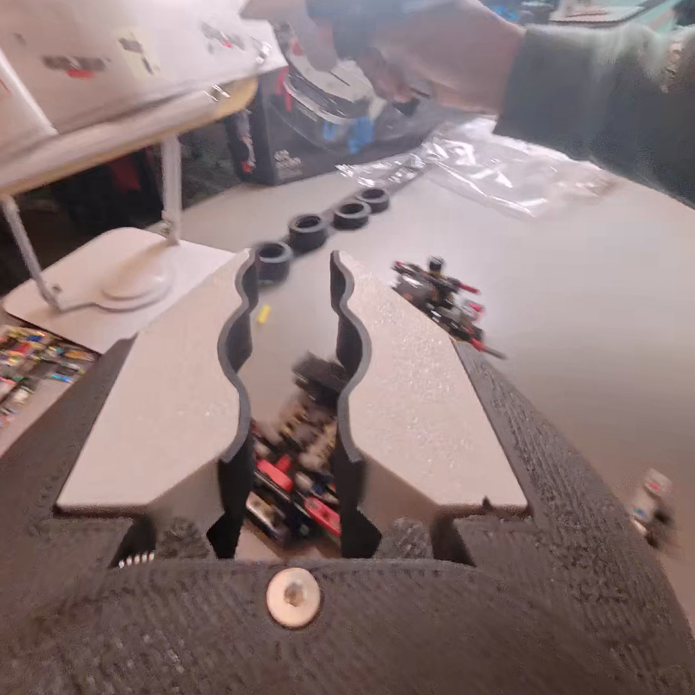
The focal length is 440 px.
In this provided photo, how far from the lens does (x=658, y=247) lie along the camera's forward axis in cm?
45.1

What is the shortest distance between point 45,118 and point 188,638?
0.310 metres

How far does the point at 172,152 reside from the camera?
369 mm

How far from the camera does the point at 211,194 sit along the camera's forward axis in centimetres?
56.3

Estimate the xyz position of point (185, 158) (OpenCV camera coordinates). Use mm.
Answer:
(-449, -521, 1100)

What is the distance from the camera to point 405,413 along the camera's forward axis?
8.2 cm

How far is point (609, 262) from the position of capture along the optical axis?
436 mm

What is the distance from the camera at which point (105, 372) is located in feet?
0.269

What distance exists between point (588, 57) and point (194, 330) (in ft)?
0.992

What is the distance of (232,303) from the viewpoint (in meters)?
0.103

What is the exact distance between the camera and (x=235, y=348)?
99 millimetres

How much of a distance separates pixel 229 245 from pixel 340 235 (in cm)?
12.4

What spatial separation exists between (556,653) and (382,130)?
0.632 meters

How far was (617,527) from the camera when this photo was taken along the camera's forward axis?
0.070 m

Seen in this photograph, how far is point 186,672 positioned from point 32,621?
0.061 feet

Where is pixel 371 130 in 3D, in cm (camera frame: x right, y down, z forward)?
(2.8, -30.2, 57.9)

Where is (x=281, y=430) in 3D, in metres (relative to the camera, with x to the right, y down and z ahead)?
(-0.042, 0.047, 0.265)
